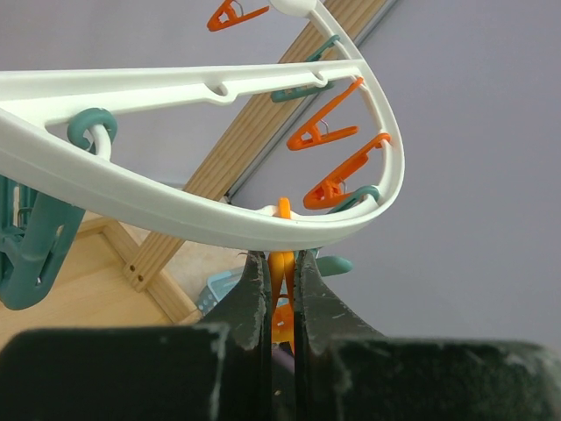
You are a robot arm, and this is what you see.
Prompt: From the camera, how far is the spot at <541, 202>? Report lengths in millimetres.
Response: Looks like 640 mm.

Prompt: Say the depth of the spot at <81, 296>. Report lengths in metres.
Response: The depth is 0.54 m.

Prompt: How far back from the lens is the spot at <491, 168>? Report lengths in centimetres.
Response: The camera is 69 cm from the spot at <491, 168>.

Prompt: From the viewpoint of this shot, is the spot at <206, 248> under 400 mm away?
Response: no

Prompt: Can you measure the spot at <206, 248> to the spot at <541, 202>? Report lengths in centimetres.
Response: Looks like 63 cm.

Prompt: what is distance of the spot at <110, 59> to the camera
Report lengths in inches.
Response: Maybe 24 in.

